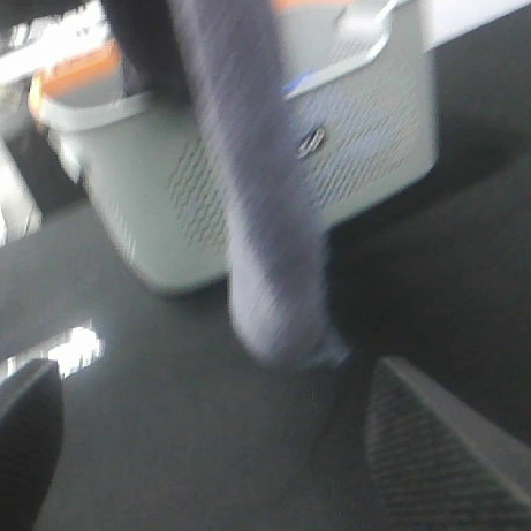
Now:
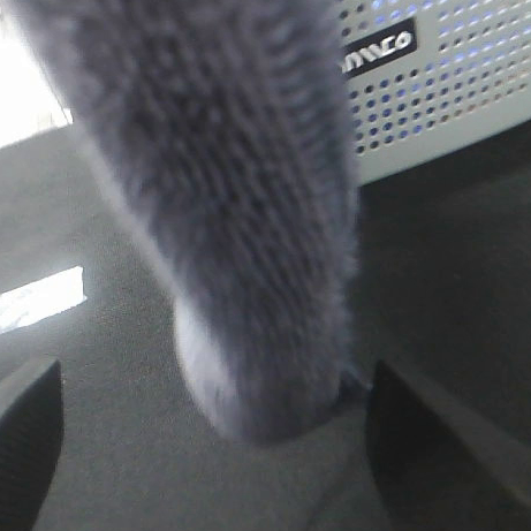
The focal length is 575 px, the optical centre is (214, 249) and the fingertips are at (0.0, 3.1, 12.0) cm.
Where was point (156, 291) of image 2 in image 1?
[159, 333]
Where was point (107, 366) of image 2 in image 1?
[132, 385]
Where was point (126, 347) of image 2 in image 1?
[144, 372]
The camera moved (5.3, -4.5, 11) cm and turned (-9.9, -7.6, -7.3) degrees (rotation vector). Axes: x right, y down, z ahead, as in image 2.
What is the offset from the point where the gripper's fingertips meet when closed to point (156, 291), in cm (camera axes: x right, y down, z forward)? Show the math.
Same point in image 1: (159, 333)
Lens distortion: small
Corrected for the turn = (159, 333) rotated by (9.9, 7.6, 7.3) degrees = (232, 230)
Parallax in x = 232 - 156 = 76 px
Pixels from centre = 232 - 214 = 18 px
Depth = (focal length * move right - pixels from centre * move ahead) / parallax = (575 * 5.3 - 18 * 11) / 76 = (3047.5 - 198) / 76 = 2849.5 / 76 = 37.5 cm
Right of the camera = (x - centre x) * depth / focal length = (156 - 214) * 37.5 / 575 = -3.8 cm
Down from the camera = (y - centre y) * depth / focal length = (291 - 249) * 37.5 / 575 = 2.7 cm
Offset = (right, down, depth) - fingertips = (-3.8, 2.7, 37.5) - (0.0, 3.1, 12.0) = (-3.8, -0.4, 25.5) cm
Between the fingers? no
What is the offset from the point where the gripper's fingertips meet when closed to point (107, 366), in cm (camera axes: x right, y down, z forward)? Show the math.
Same point in image 1: (132, 385)
Lens distortion: small
Corrected for the turn = (132, 385) rotated by (9.9, 7.6, 7.3) degrees = (200, 276)
Parallax in x = 200 - 107 = 93 px
Pixels from centre = 200 - 214 = -14 px
Depth = (focal length * move right - pixels from centre * move ahead) / parallax = (575 * 5.3 - (-14) * 11) / 93 = (3047.5 - (-154)) / 93 = 3201.5 / 93 = 34.4 cm
Right of the camera = (x - centre x) * depth / focal length = (107 - 214) * 34.4 / 575 = -6.4 cm
Down from the camera = (y - centre y) * depth / focal length = (366 - 249) * 34.4 / 575 = 7.0 cm
Offset = (right, down, depth) - fingertips = (-6.4, 7.0, 34.4) - (0.0, 3.1, 12.0) = (-6.4, 3.9, 22.4) cm
Between the fingers? no
